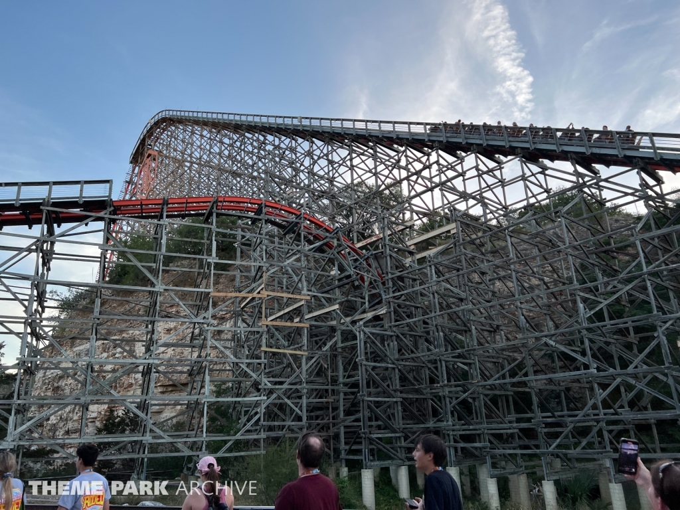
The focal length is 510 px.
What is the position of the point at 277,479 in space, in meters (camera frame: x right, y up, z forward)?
(-1.49, -5.35, 12.16)

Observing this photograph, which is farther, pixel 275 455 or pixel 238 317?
pixel 238 317

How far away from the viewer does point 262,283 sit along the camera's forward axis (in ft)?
54.5

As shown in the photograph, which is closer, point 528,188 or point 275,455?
point 275,455

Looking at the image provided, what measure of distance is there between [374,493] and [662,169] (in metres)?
12.0

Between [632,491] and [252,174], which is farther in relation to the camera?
[252,174]

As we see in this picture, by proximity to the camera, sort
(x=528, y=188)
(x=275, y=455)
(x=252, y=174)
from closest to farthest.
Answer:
(x=275, y=455) < (x=528, y=188) < (x=252, y=174)

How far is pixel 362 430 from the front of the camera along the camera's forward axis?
1509 cm

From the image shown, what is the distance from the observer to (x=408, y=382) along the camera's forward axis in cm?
1781

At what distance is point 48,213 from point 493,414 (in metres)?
14.8

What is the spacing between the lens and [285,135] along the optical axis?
2498 cm

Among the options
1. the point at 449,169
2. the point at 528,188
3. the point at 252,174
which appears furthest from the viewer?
the point at 252,174

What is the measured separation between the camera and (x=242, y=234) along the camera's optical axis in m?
16.2

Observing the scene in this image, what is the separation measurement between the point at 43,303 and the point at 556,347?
46.9ft

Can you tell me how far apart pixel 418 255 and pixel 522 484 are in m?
7.96

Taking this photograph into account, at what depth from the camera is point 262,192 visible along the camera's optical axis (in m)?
24.0

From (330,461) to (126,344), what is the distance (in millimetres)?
12635

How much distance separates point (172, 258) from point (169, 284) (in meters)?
2.36

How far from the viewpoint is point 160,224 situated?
15.6 m

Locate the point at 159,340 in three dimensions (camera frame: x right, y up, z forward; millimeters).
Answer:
(-7996, -3785, 22641)

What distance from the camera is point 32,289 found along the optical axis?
43.5ft

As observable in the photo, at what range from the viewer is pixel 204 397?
14016mm

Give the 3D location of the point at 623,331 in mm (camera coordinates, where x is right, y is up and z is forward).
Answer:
(9489, -2564, 17062)
